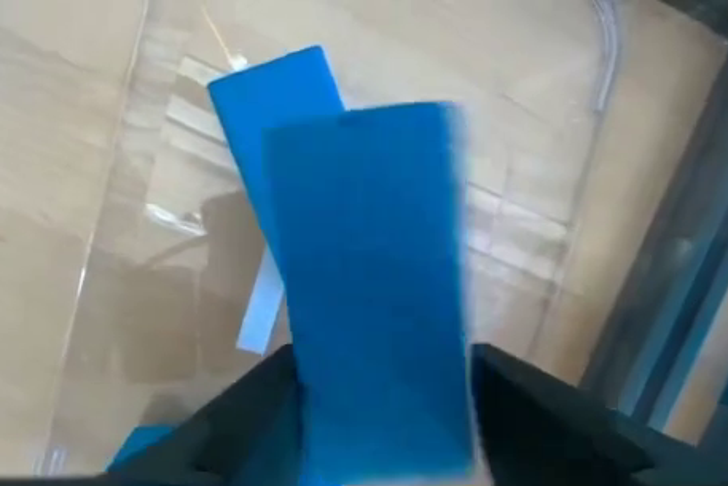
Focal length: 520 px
<question>What lateral offset do the fingertips have to make up to be aligned with the vivid deep blue block at column 370, row 287 (cm)?</question>
<answer>0.5 to the left</answer>
<question>How far does the vivid deep blue block at column 370, row 287 lie from the point of view of this shot (cm)? Just the number.</question>
<answer>8.8</answer>
